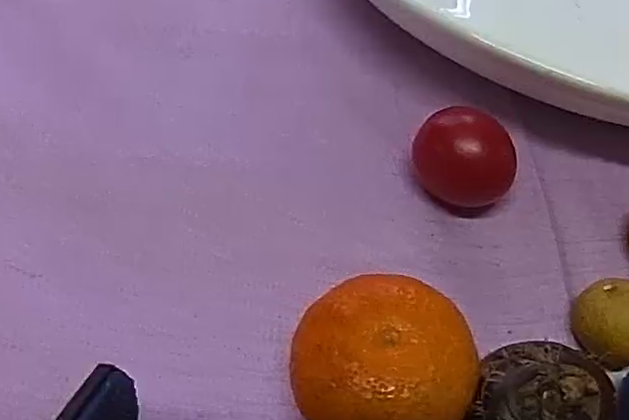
**If a curtain were drawn across the photo starting from the right edge, would the red tomato at column 463, row 154 be hidden before the centre is?**
Yes

**Which half of the photo could you skip when looking for the red tomato at column 463, row 154, right or left?**
Left

